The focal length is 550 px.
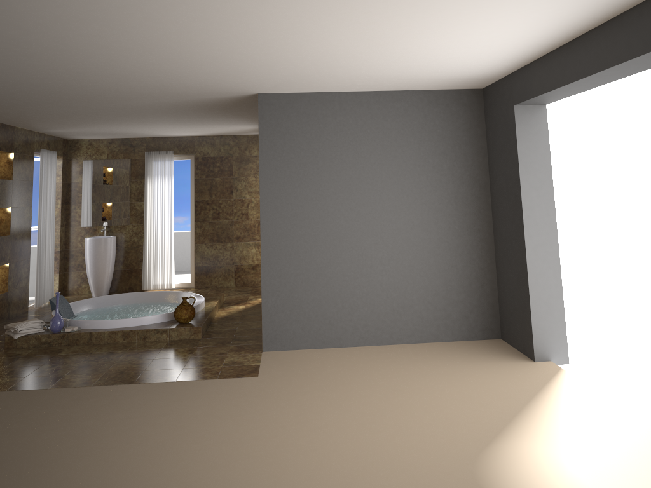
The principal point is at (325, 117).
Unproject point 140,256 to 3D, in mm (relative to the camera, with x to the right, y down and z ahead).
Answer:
(-3002, 2256, 8931)

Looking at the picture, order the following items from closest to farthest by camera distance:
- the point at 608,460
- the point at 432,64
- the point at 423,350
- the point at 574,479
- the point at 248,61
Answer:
the point at 574,479 < the point at 608,460 < the point at 248,61 < the point at 432,64 < the point at 423,350

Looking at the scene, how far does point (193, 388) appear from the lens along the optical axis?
4294mm

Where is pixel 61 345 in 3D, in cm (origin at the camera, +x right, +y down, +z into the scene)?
(-274, 237, 569)

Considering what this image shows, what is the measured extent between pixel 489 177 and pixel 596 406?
7.65 feet

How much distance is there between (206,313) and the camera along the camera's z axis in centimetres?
644

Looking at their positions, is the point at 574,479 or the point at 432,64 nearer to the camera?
the point at 574,479

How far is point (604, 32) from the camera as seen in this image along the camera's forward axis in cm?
352

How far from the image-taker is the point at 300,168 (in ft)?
18.0

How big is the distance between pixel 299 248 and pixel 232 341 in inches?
49.3

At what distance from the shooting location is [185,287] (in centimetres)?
903

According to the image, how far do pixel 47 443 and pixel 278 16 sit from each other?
9.82 ft

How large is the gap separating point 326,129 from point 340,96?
0.37 meters

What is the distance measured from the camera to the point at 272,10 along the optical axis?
3069 millimetres

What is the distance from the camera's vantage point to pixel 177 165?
2425 cm

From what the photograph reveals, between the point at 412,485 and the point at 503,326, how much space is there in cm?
286

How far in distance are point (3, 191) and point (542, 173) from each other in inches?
252

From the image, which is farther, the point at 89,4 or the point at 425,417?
the point at 425,417

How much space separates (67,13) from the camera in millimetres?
3007

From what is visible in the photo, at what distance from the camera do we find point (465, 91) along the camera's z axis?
571cm

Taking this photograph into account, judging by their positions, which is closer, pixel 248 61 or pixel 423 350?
pixel 248 61

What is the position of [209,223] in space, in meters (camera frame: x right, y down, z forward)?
(-1.92, 1.76, 9.07)

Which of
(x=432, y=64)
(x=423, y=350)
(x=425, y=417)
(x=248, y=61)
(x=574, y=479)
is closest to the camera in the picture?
(x=574, y=479)
